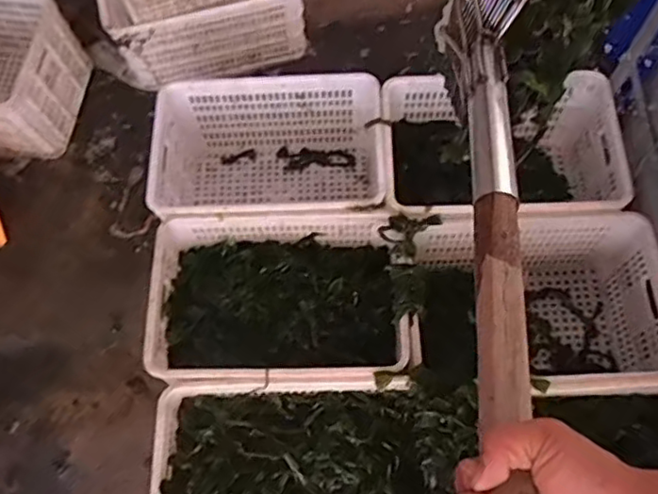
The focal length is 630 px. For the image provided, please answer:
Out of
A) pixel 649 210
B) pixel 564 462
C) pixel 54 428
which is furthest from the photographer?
pixel 54 428

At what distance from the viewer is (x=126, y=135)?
1.81 m

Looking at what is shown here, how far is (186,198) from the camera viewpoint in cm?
168.0

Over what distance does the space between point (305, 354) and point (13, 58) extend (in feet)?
4.54

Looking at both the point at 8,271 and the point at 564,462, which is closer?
the point at 564,462

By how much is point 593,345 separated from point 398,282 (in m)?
0.54

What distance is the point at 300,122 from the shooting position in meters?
1.67

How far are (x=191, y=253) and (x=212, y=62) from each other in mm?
679

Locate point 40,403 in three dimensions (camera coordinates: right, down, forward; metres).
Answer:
(-0.688, 0.374, 1.511)

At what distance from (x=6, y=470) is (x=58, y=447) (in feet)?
0.40

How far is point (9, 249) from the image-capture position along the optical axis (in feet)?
5.61

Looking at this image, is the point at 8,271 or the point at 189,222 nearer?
the point at 189,222

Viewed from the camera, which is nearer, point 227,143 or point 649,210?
point 649,210

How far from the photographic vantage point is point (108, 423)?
1.50 metres

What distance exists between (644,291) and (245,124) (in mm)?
1044

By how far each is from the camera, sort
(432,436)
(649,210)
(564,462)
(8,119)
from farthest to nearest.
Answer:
(8,119), (649,210), (432,436), (564,462)

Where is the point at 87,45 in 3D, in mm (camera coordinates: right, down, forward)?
(-726, -604, 1907)

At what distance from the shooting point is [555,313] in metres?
1.54

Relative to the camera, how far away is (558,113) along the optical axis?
164.5 centimetres

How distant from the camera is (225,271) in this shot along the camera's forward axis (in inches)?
56.91

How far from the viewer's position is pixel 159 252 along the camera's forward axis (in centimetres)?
136.0

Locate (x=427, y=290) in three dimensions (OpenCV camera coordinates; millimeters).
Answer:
(203, 90, 1307)

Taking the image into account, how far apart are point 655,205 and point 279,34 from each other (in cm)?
109.2
